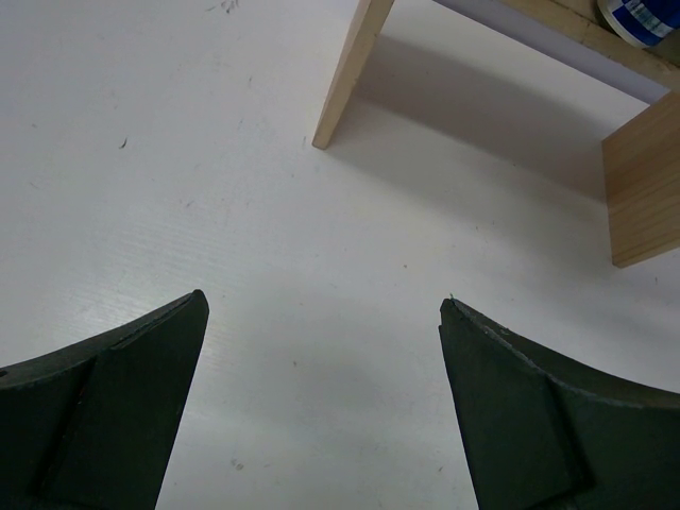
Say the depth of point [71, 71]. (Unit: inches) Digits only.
14.7
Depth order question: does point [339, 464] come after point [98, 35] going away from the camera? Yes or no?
No
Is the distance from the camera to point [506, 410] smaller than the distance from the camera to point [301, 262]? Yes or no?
Yes
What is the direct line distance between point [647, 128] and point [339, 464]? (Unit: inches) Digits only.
20.9
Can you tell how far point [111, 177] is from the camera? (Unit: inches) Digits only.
13.7
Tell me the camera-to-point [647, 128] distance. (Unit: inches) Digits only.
19.9
